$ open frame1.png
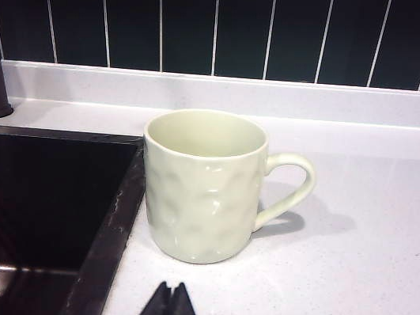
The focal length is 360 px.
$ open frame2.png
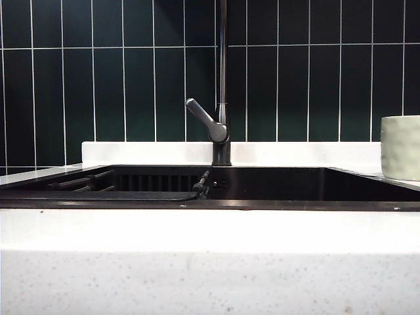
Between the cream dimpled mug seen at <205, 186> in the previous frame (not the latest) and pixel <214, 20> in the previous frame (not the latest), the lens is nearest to the cream dimpled mug seen at <205, 186> in the previous frame (not the latest).
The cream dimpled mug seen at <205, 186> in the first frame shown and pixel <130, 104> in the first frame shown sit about 34.9 cm from each other.
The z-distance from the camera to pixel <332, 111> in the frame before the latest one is 54.5 cm.
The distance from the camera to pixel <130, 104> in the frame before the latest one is 55.0 cm.
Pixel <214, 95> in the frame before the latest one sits 53.9 cm from the camera.
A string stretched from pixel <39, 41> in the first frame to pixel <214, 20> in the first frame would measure 25.6 cm.
